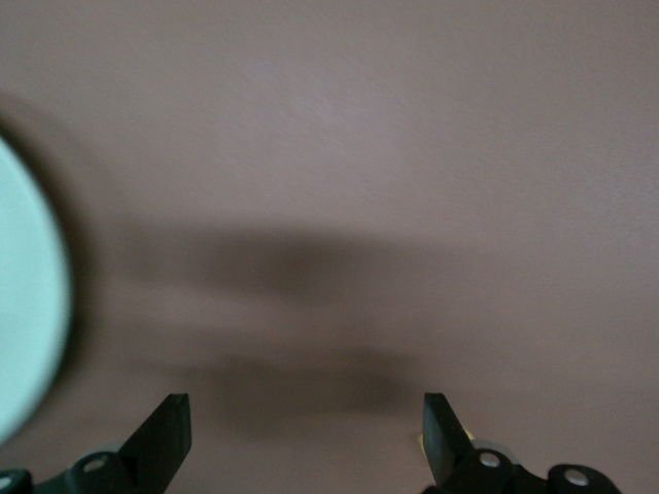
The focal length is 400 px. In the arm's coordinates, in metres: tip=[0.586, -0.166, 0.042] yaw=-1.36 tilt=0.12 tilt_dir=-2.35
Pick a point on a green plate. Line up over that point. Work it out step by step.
Green plate: at (26, 309)
Spot straight below the gripper: (307, 349)
Error right in the image ≈ -0.134 m
Error up in the image ≈ 0.032 m
Image right, in the arm's axes = (cos(yaw), sin(yaw)) = (cos(-1.36), sin(-1.36)) = (0.209, -0.978)
Image up, in the arm's axes = (-sin(yaw), cos(yaw)) = (0.978, 0.209)
Move = error right × image right + error up × image up = -0.134 × (0.209, -0.978) + 0.032 × (0.978, 0.209) = (0.003, 0.138) m
Goal = tip + move = (0.586, -0.166) + (0.003, 0.138) = (0.589, -0.028) m
Length of the move = √(0.003² + 0.138²) = 0.138 m
Lined up to begin with (within 0.02 m)? 0.138 ≥ 0.02, so no
